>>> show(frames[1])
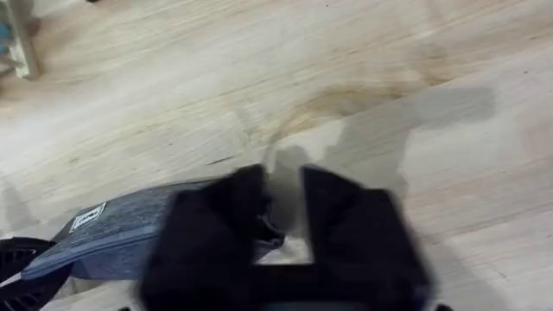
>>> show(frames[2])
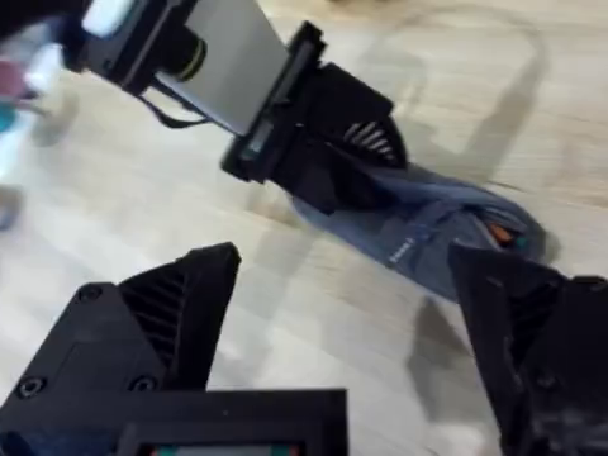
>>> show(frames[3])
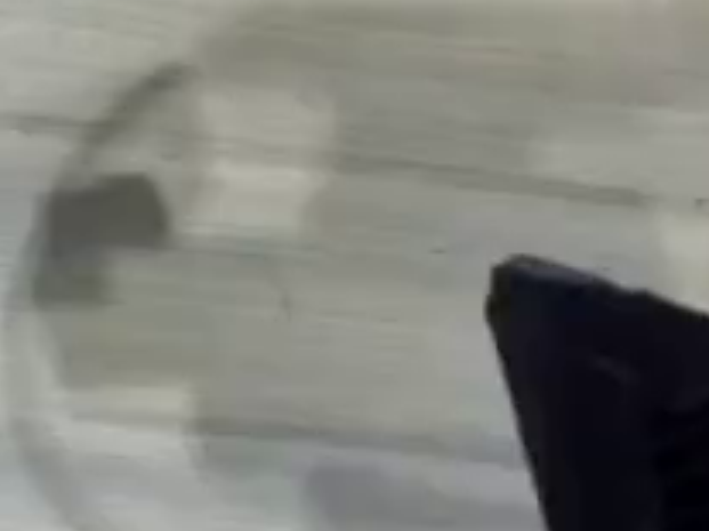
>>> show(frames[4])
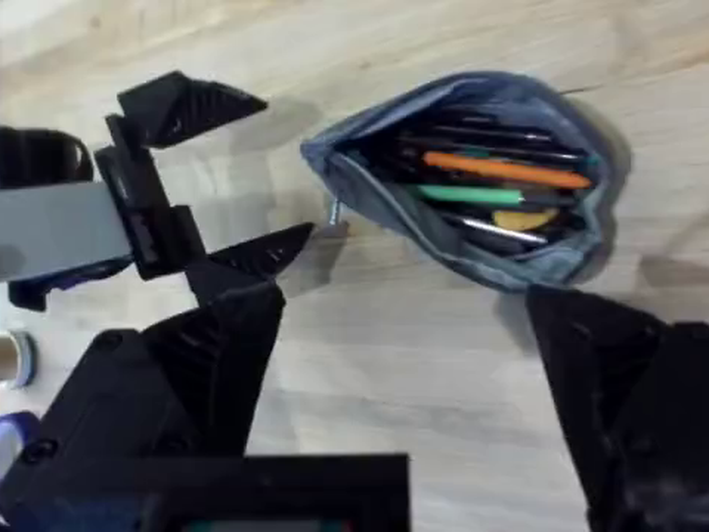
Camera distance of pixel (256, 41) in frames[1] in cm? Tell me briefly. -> 32.6 centimetres.
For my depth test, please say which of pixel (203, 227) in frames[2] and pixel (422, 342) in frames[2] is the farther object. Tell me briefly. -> Pixel (203, 227) in frames[2].
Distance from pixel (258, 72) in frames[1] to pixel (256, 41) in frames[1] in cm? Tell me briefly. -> They're about 3.3 centimetres apart.
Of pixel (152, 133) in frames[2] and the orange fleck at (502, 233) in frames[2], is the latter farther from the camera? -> no
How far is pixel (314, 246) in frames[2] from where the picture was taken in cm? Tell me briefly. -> Depth: 44.3 centimetres.
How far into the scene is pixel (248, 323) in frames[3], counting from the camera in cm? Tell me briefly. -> Its depth is about 40.3 centimetres.
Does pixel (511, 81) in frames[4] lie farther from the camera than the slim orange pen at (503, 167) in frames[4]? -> no
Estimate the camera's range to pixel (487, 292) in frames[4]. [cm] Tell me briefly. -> Around 39.7 centimetres.
